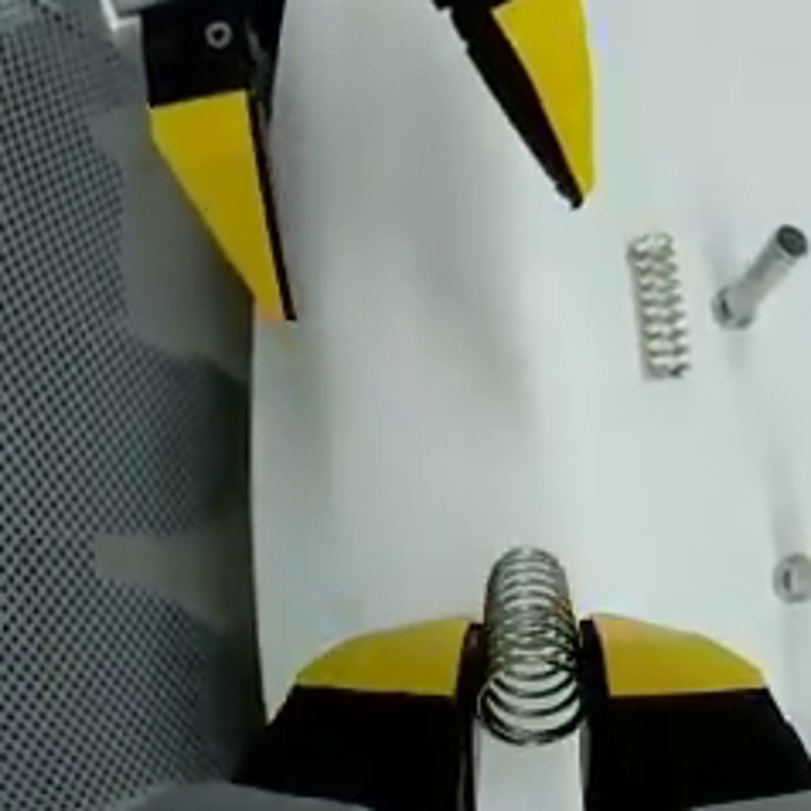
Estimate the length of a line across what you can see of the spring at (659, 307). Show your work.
True size ≈ 5.3 cm
Edges: (650, 237), (669, 376)
Size in pixels = sqrt((669 - 650)^2 + (376 - 237)^2) = 140 px
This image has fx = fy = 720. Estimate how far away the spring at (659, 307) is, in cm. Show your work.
Depth = focal length * true size / size in pixels = 720 * 5.3 / 140 = 27.3 cm
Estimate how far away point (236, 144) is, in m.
0.13
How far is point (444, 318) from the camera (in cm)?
25.9
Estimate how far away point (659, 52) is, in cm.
31.0
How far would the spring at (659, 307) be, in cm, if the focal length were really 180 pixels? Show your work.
Depth = focal length * true size / size in pixels = 180 * 5.3 / 140 = 6.8 cm
